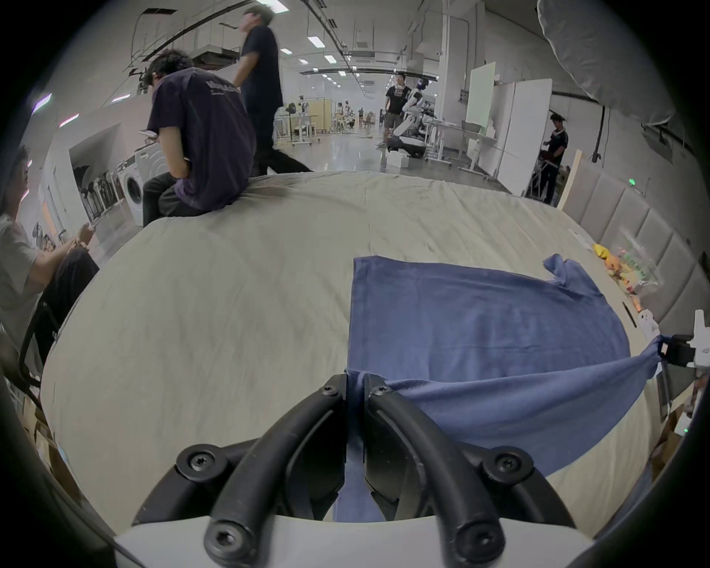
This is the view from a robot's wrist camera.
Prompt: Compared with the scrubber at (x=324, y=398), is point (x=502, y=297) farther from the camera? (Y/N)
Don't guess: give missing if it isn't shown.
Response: missing

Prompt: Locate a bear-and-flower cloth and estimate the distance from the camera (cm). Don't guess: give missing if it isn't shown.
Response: missing

